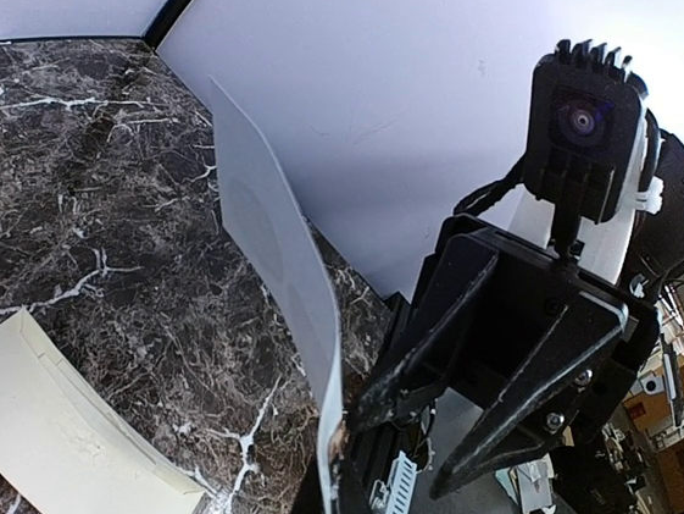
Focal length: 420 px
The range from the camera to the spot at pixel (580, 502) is 280.5 centimeters.
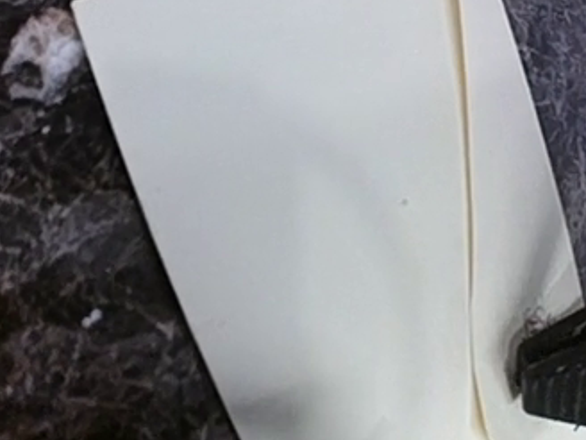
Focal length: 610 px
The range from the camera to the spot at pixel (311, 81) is 11.4 centimeters.
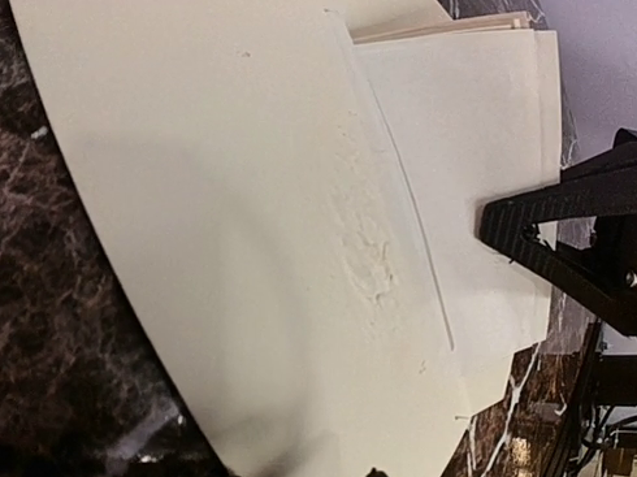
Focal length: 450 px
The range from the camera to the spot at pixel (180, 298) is 8.7 centimeters.
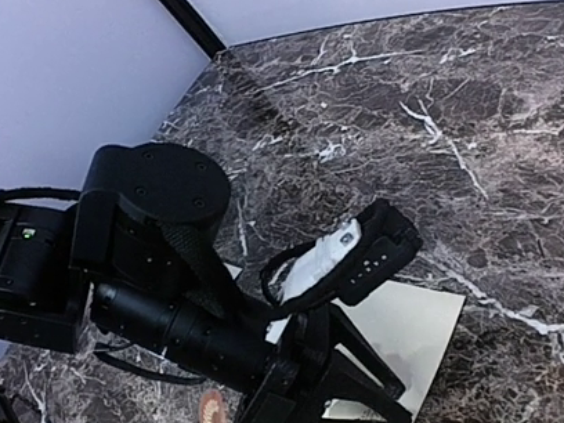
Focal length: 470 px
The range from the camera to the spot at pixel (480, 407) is 26.9 centimeters.
